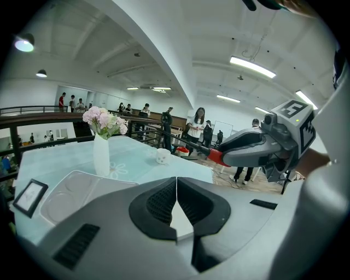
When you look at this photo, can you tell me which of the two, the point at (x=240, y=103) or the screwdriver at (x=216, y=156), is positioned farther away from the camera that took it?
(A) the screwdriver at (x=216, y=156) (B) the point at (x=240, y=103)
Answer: B
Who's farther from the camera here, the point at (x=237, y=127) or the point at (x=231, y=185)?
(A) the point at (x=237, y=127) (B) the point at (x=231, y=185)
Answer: A
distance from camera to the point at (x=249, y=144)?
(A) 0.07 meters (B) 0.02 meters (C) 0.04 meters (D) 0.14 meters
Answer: D
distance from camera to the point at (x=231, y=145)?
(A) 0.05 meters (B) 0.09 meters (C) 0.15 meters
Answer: C
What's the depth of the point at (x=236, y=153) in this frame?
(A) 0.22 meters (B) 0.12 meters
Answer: B
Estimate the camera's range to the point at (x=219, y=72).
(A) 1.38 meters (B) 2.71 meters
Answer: B
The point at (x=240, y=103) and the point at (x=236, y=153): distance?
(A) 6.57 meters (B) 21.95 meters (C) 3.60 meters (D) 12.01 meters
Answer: A
